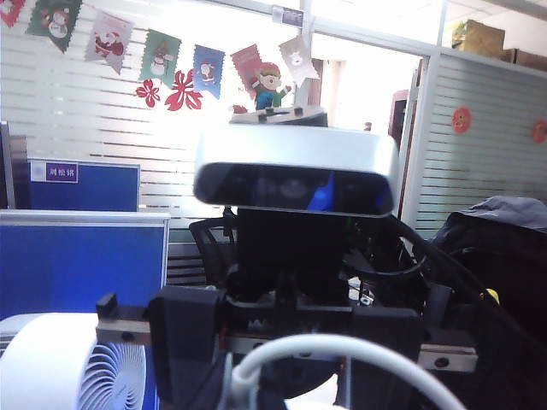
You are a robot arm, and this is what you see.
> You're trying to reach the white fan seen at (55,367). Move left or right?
left
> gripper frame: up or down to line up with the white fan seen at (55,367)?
down
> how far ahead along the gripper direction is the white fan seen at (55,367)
215 millimeters
